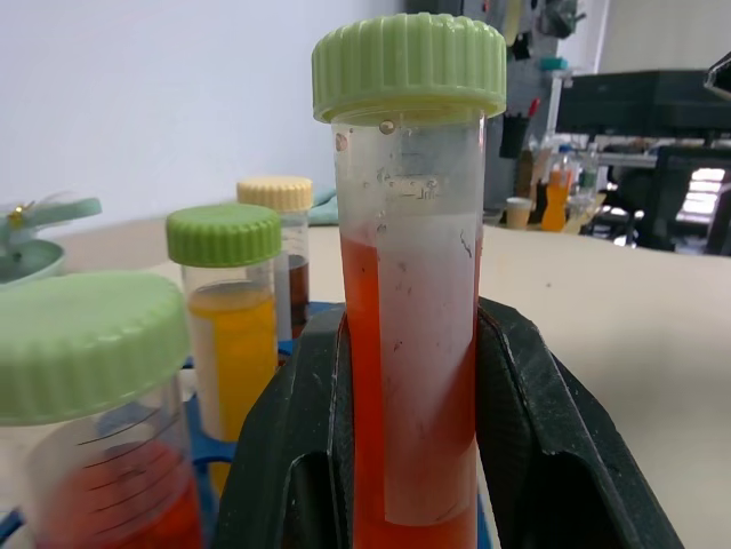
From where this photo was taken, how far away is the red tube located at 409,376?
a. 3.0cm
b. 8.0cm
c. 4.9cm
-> b
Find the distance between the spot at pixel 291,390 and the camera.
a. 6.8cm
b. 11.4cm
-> a
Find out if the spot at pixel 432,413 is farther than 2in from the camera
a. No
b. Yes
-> b
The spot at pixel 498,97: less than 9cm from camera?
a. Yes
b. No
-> a
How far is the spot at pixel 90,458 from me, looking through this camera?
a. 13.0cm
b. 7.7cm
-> b
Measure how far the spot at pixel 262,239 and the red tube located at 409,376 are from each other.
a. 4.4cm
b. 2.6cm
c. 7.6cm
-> c
